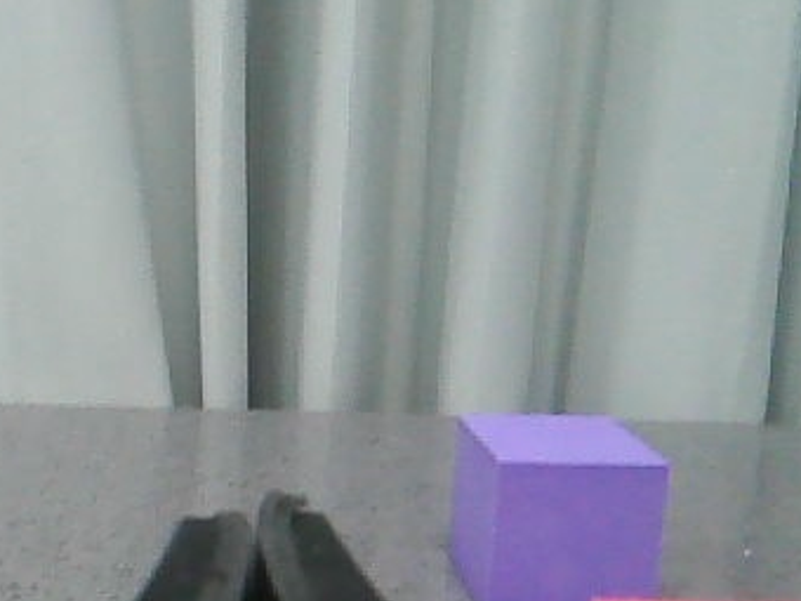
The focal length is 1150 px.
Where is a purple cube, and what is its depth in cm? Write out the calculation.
Position in the image: (559, 514)
Edges: (453, 516), (663, 522)
Size in the image = √((663 − 453)² + (522 − 516)²) = 210 px
Actual size ≈ 8.0 cm
Depth = focal length × actual size ÷ size in the image = 1150 × 8.0 ÷ 210 = 43.8 cm
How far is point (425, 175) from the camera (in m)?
0.70
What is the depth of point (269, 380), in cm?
71.7
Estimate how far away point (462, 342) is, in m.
0.69
